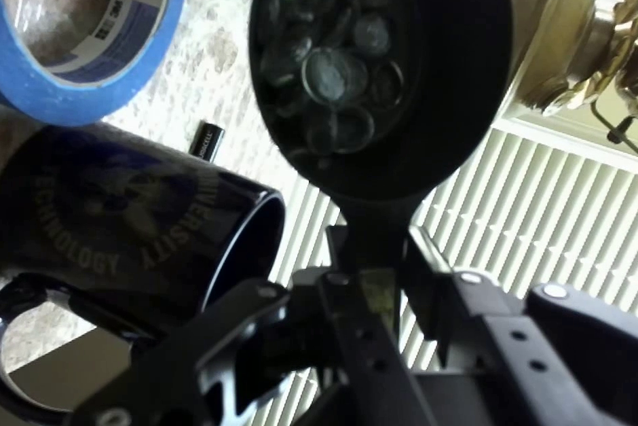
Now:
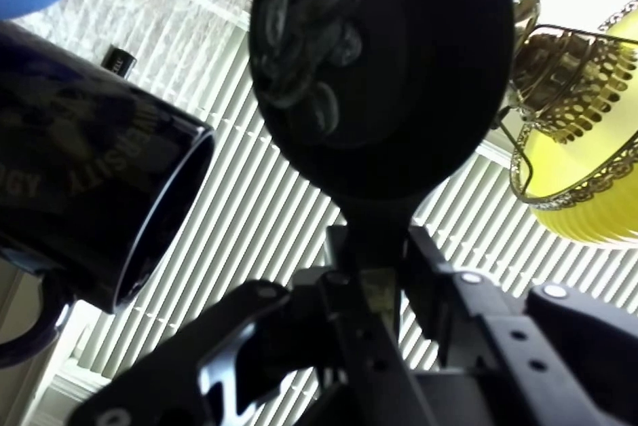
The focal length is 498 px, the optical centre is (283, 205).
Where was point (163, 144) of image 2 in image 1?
[223, 214]
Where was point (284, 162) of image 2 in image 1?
hidden
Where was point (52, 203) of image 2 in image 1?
[130, 278]
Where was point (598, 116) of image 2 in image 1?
out of view
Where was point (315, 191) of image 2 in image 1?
[431, 229]
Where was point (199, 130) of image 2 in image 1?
[261, 194]
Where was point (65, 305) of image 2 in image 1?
hidden
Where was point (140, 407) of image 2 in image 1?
on the gripper
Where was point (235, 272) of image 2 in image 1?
hidden
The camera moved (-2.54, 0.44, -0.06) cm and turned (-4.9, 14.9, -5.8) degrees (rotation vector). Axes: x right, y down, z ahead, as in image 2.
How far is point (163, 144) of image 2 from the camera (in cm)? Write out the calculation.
Match in image 1: (223, 214)
Lens distortion: small
Without the rotation = (223, 214) rotated by (4.9, -14.9, 5.8) degrees = (85, 157)
Disparity in x = 85 - 163 = -78 px
Pixels from centre = 85 - 283 = -198 px
Depth = (focal length * move right - pixels from centre * move ahead) / disparity = (498 * (-2.54) - (-198) * (-0.06)) / (-78) = (-1264.92 - 11.88) / (-78) = -1276.8 / (-78) = 16.4 cm
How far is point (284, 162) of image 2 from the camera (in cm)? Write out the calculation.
Match in image 1: hidden, so can't triangulate
Depth by eye ~ 68.8 cm
